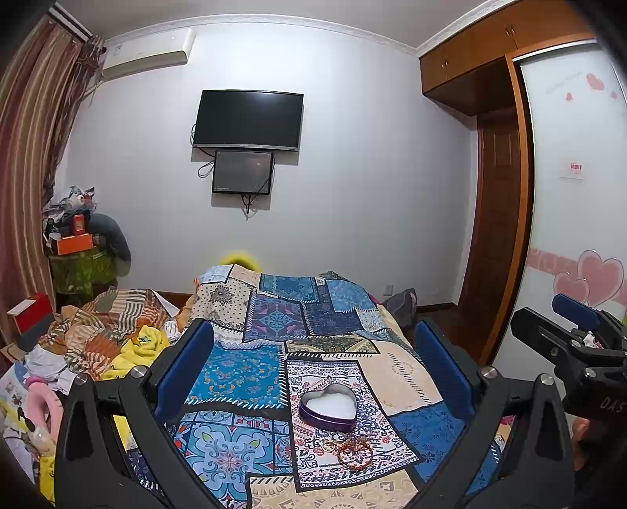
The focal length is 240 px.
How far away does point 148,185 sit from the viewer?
140.6cm

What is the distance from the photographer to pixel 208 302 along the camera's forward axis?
0.782 m

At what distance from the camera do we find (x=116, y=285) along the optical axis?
144.9 cm

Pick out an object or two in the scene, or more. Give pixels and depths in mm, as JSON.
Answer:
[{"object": "patchwork cloth", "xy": [243, 376], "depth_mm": 435}, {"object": "purple heart-shaped tin", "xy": [328, 407], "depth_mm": 351}]

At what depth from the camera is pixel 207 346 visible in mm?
104

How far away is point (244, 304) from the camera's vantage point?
0.823m

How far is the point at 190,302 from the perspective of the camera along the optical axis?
2.739ft

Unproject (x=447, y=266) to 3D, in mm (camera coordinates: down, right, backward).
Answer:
(136, 1297, -2097)

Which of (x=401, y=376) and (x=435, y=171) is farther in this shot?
(x=435, y=171)

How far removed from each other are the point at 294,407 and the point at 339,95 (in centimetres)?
190.8

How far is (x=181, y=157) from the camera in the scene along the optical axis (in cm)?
142.6

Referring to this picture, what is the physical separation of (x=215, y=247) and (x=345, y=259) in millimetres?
972

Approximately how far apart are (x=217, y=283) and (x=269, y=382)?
1.693 ft

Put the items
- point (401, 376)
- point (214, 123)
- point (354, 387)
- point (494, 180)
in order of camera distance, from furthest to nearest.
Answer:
point (494, 180)
point (214, 123)
point (401, 376)
point (354, 387)

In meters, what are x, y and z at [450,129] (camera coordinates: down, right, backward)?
(-1.167, 1.281, -1.794)

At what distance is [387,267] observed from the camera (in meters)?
1.944

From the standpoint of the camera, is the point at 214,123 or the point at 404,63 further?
the point at 404,63

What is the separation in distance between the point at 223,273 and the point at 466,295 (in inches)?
85.91
